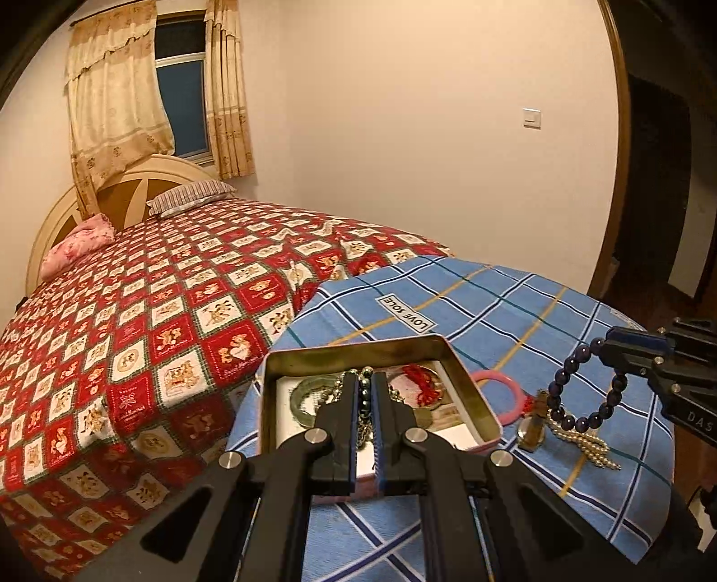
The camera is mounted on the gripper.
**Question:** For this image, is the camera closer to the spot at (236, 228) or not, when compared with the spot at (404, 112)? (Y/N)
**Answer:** Y

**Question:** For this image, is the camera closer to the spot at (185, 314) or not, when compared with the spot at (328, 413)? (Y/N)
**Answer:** N

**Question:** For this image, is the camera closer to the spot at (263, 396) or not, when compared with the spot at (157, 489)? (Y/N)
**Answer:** Y

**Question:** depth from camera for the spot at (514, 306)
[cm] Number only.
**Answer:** 40.7

